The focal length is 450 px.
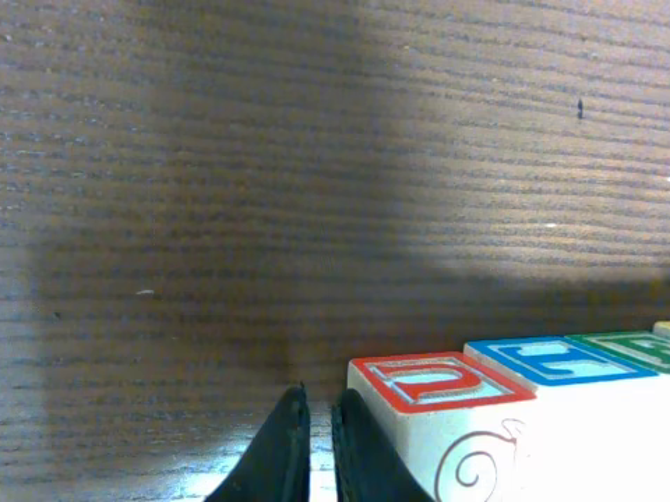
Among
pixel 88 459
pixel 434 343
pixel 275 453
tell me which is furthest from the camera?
pixel 434 343

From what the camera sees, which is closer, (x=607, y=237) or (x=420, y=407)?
(x=420, y=407)

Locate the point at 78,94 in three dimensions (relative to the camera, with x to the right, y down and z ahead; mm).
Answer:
(-50, -31, 86)

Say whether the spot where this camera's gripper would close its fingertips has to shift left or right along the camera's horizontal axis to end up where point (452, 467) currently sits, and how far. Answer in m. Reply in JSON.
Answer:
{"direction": "right", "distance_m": 0.025}

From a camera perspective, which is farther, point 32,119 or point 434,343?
point 434,343

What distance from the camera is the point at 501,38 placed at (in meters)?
0.113

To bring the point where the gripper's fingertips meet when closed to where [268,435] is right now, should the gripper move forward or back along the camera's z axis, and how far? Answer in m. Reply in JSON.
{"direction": "back", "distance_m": 0.024}

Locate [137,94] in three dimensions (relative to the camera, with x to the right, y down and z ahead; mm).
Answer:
(-40, -31, 89)

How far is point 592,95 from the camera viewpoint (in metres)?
0.122

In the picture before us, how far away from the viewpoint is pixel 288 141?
99 mm

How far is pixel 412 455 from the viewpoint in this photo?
0.081m

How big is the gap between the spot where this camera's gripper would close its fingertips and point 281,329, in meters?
0.020

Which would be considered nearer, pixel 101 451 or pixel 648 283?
pixel 101 451

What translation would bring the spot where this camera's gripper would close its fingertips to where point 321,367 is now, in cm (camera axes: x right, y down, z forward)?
(0.0, -0.7, 1.0)

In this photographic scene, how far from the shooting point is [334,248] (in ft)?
0.341

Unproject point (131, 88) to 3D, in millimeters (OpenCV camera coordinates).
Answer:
(-41, -32, 89)

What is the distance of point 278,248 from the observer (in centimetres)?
10.0

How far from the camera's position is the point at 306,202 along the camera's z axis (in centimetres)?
10.1

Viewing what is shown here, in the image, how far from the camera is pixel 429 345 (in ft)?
0.370

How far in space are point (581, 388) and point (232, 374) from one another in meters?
0.071

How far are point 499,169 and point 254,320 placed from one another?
71 millimetres

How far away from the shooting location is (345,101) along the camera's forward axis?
0.335 feet

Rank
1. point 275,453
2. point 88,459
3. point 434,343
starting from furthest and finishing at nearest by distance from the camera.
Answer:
point 434,343 → point 88,459 → point 275,453

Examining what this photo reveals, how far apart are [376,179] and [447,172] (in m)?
0.019

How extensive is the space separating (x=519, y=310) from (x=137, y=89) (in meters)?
0.105

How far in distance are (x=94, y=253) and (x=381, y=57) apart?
0.075m
